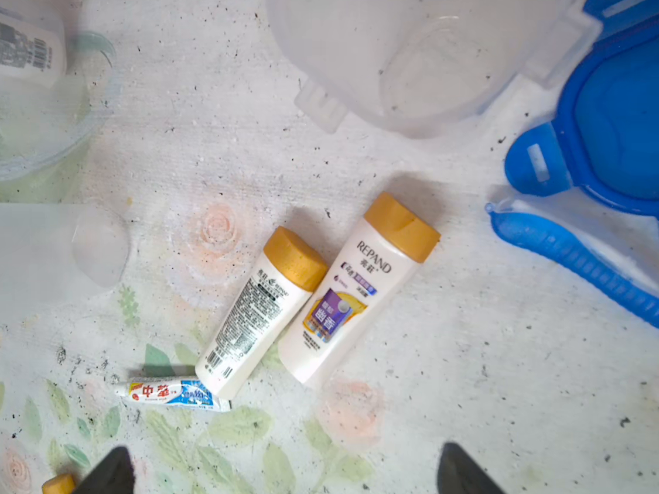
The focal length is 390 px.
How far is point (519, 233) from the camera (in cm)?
20.6
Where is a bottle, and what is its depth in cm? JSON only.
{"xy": [287, 273], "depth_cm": 25.2}
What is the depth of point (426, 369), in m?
0.245
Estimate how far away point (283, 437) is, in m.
0.292
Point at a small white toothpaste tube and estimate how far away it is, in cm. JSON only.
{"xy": [185, 393], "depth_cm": 31.4}
